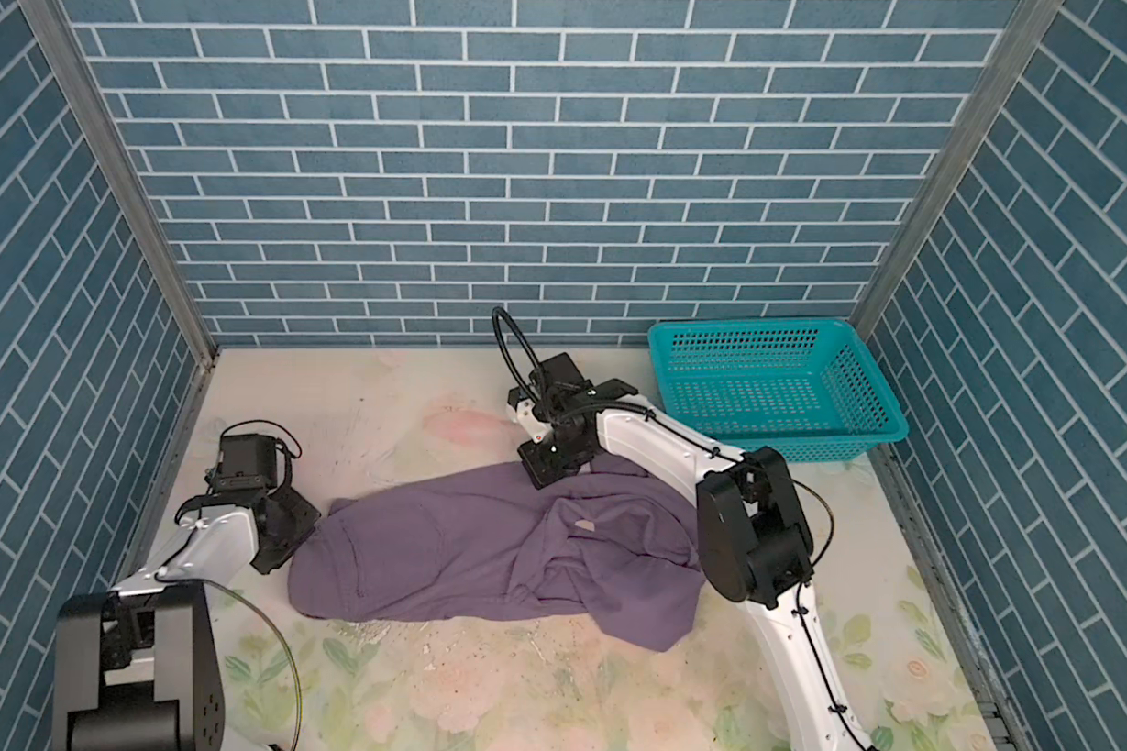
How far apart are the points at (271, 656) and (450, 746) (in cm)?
26.2
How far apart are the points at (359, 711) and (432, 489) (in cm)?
32.6
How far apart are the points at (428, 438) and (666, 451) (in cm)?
51.0
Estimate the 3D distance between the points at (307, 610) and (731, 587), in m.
0.546
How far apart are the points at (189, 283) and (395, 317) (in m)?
0.353
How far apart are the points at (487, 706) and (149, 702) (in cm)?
47.2
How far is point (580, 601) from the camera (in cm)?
91.5
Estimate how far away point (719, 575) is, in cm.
64.4
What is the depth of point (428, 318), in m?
1.224
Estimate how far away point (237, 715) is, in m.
0.834
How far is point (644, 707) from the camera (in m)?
0.844
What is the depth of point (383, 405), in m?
1.157
